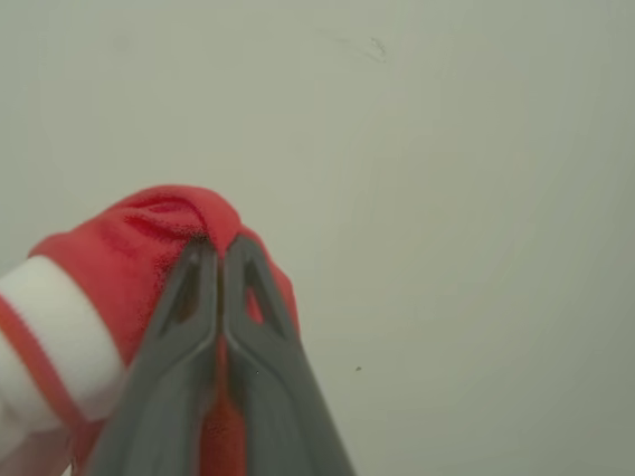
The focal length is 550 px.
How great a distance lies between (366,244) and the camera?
52.5 centimetres

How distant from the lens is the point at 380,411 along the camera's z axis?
57.6 cm

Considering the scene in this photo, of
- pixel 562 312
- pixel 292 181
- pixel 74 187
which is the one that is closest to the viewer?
pixel 74 187

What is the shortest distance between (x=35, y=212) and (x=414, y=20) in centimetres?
36.0

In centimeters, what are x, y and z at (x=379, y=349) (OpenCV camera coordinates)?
(6.0, 11.1, 55.5)

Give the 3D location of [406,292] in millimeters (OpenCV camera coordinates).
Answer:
(83, 52, 542)

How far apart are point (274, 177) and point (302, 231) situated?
0.058m

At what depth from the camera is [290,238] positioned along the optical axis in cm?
50.3

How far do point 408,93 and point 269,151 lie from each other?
132 millimetres

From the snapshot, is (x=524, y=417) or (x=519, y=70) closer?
(x=519, y=70)

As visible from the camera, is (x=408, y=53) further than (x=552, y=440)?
No

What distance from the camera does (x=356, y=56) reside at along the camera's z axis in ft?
1.556

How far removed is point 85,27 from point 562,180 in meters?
0.439

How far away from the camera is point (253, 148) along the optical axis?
0.475m

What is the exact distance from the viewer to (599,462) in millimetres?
640

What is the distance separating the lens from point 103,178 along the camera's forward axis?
1.459ft

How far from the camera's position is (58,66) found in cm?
41.2

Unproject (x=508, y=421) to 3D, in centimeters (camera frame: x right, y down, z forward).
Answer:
(19.7, 19.3, 59.7)

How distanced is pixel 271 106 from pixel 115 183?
149 mm

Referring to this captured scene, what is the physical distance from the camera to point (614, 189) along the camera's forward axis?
1.786 feet

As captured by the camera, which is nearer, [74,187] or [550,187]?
[74,187]

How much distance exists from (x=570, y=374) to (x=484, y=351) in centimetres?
9.9

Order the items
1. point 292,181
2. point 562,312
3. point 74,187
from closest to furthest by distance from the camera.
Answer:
point 74,187 → point 292,181 → point 562,312
